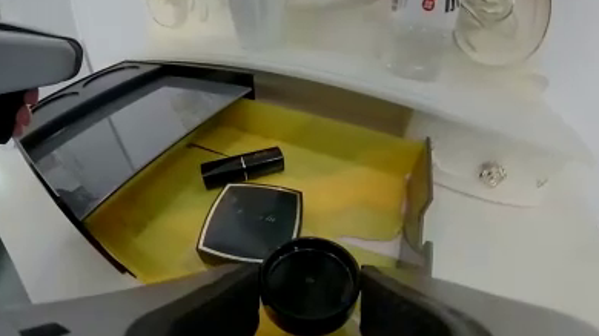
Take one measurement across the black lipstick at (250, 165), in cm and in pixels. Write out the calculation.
Actual size ~ 7.3 cm
Opposite edges: (203, 177), (284, 157)
Size in the image = sqrt((284 - 203)**2 + (177 - 157)**2) = 83 px
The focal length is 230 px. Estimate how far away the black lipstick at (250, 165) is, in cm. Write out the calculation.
Distance from the camera = focal length * actual size / size in the image = 230 * 7.3 / 83 = 20.2 cm
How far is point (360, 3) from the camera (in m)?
0.256
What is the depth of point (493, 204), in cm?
20.3
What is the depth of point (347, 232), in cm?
17.4
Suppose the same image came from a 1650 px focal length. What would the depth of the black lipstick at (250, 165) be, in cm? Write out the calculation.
Distance from the camera = focal length * actual size / size in the image = 1650 * 7.3 / 83 = 145.1 cm
